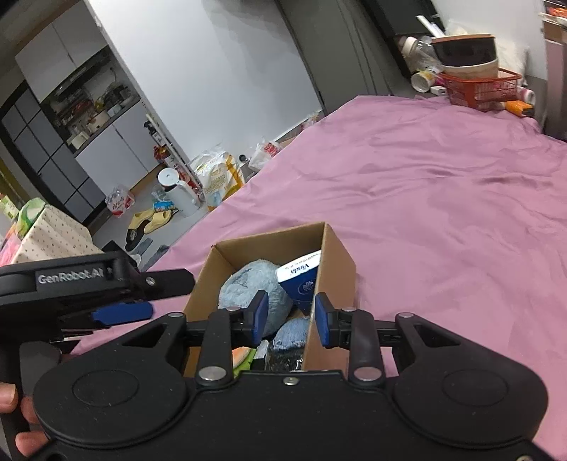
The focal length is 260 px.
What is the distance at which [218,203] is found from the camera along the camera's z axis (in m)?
1.303

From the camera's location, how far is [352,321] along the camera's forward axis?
0.290 ft

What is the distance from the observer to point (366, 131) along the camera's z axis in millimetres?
499

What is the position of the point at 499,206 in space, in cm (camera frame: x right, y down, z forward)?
(27.1, -3.5, 26.4)

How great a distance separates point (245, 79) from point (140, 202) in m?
1.418

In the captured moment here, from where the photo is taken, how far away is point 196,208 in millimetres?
1476

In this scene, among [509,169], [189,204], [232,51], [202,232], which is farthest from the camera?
[189,204]

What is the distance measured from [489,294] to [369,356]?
23.2 centimetres

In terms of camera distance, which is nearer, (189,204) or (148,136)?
(189,204)

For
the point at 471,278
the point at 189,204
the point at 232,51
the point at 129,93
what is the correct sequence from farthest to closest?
the point at 129,93 → the point at 189,204 → the point at 232,51 → the point at 471,278

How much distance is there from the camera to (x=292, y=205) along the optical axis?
1.445 feet

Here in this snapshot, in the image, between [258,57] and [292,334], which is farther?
[258,57]

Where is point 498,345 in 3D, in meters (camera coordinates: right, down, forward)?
(0.193, 0.104, 0.173)

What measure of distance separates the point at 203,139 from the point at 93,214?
2122mm

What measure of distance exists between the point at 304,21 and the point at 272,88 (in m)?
0.457

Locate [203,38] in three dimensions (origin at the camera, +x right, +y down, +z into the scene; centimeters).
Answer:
(-44.4, -99.1, 101.9)

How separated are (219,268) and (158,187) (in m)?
1.630

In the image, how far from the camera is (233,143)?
139.5 centimetres

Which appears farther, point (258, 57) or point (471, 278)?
point (258, 57)

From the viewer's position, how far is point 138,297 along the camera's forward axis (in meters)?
0.117

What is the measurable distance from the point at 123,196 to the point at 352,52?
2.123 metres

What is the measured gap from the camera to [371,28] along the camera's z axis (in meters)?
0.541

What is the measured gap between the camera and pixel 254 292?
10.29 inches
